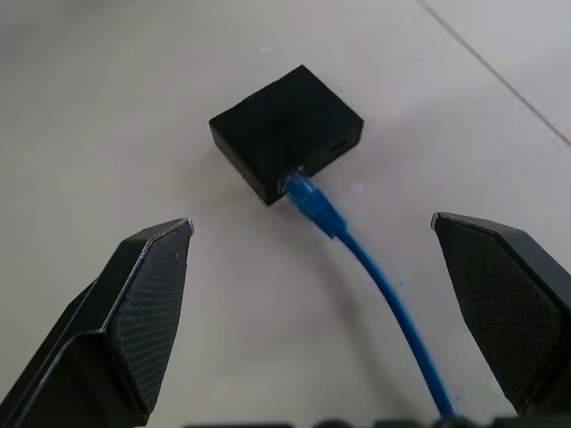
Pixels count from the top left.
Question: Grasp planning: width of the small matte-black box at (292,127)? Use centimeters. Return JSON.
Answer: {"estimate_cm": 6}

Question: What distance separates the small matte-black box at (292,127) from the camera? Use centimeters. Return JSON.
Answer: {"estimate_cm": 17}

